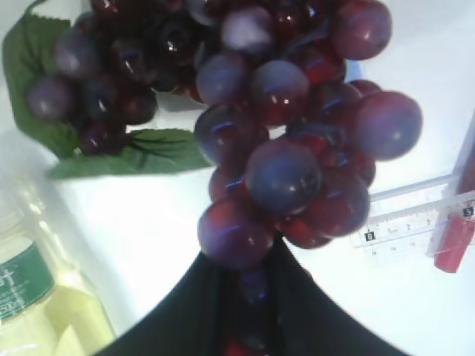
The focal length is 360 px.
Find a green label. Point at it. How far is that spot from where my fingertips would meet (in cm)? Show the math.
Where the fingertips would meet: at (245, 262), depth: about 12.0 cm
Green label: at (27, 281), depth: about 19.0 cm
Forward = object depth - fingertip depth = 19.0 - 12.0 = 7.0 cm
Right of the fingertips: about -11.1 cm
Down from the fingertips: about 2.8 cm
Total distance = sqrt(forward^2 + right^2 + down^2) = sqrt(7.0^2 + (-11.1)^2 + 2.8^2) = 13.4 cm
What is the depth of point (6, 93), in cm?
20.1
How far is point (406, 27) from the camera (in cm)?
17.7
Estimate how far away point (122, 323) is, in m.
0.242
